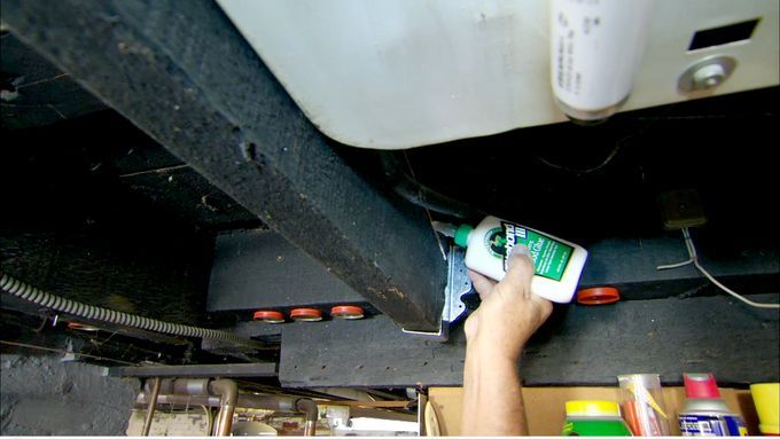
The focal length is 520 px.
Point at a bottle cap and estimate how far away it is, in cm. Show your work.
Location: (592, 408)
Endpoints: (566, 408), (619, 408)
Apparent span = 619 - 566 = 53 px
True span ~ 5.9 cm
Depth = focal length * true span / apparent span = 520 * 5.9 / 53 = 57.9 cm
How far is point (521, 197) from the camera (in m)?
0.67
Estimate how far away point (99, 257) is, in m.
0.66
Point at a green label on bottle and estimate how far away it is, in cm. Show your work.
Location: (539, 250)
Endpoints: (501, 227), (566, 266)
Apparent span = sqrt((566 - 501)**2 + (266 - 227)**2) = 76 px
True span ~ 8.6 cm
Depth = focal length * true span / apparent span = 520 * 8.6 / 76 = 58.8 cm
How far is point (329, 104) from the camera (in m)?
0.42
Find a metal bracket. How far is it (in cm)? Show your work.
Location: (451, 296)
Endpoints: (436, 339), (465, 251)
Apparent span = sqrt((465 - 436)**2 + (339 - 251)**2) = 93 px
True span ~ 12.4 cm
Depth = focal length * true span / apparent span = 520 * 12.4 / 93 = 69.3 cm
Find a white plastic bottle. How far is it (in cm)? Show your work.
Location: (540, 247)
Endpoints: (455, 232), (579, 274)
Apparent span = sqrt((579 - 455)**2 + (274 - 232)**2) = 131 px
True span ~ 15.1 cm
Depth = focal length * true span / apparent span = 520 * 15.1 / 131 = 59.9 cm
